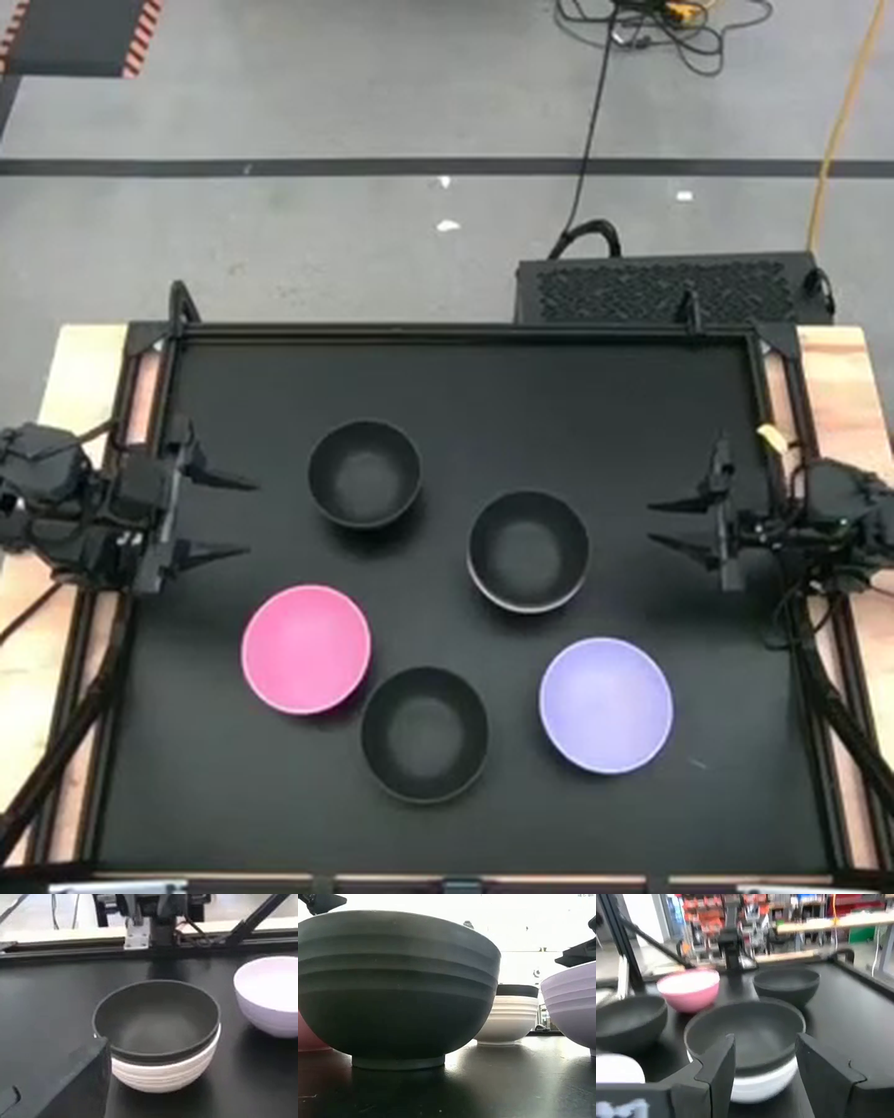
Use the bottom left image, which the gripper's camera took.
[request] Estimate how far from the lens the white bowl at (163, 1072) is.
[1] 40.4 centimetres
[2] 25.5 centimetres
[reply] 1
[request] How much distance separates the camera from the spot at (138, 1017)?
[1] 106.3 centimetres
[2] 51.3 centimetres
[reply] 2
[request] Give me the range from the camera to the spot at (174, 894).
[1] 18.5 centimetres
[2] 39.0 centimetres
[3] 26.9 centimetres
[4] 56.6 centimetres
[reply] 4
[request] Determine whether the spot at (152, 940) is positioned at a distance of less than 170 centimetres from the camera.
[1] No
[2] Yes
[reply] 2
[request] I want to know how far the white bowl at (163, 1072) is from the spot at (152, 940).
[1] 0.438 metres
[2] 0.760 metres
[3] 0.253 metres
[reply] 1
